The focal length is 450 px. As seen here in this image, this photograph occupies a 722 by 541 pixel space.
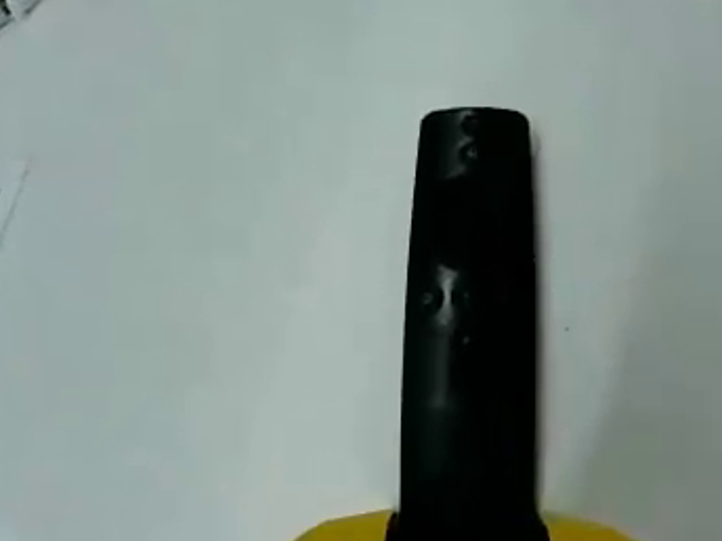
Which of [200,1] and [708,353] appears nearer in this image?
[708,353]

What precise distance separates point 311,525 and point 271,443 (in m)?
0.03

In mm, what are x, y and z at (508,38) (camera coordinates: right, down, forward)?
(57, -100, 163)

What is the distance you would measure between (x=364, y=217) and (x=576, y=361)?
8.6 cm

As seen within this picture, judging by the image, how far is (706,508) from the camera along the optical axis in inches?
3.64

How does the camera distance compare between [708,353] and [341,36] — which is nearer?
[708,353]

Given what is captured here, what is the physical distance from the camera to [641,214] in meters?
0.13

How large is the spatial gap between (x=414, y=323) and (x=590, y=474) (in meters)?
0.07

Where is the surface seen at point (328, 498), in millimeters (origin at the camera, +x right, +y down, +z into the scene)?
(-14, 72, 130)

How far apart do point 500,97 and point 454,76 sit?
0.02m

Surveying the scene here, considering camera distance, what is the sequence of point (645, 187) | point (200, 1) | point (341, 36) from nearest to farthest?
point (645, 187)
point (341, 36)
point (200, 1)

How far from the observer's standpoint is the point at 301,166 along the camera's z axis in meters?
0.17

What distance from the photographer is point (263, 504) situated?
136 mm

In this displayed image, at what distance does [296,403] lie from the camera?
143 millimetres

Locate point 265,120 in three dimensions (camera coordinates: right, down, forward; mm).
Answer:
(-44, -64, 184)

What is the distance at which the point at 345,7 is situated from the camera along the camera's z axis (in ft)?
0.64

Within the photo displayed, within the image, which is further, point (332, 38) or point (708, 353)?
point (332, 38)

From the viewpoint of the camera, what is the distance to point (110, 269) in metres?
0.19

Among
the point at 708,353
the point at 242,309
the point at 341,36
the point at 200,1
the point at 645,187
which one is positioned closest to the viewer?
the point at 708,353

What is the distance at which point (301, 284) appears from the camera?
154mm

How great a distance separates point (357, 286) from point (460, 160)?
0.05m

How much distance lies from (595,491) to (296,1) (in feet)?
0.85

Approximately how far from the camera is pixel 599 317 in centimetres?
12.2
